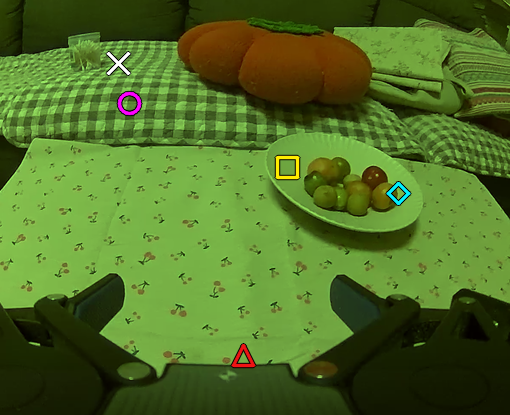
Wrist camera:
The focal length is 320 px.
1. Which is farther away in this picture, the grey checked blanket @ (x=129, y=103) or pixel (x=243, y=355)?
the grey checked blanket @ (x=129, y=103)
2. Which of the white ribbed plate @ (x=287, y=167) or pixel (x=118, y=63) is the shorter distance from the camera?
the white ribbed plate @ (x=287, y=167)
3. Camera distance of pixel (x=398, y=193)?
40.0 centimeters
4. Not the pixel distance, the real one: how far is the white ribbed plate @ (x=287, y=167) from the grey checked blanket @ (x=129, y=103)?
26.0 centimeters
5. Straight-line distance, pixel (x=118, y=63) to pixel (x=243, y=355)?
61.5 centimeters
